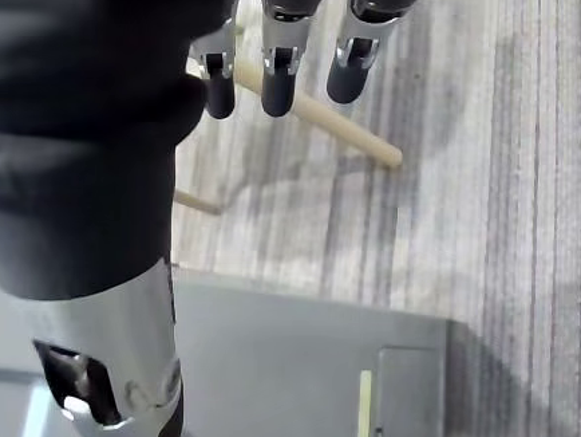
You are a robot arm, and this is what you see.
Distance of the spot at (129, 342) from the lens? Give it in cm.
8 cm
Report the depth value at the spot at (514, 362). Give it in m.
0.43 m
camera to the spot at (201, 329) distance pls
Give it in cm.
24 cm
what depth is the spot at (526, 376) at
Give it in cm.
42 cm
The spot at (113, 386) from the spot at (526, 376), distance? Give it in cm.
44 cm
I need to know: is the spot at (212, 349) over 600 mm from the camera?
no
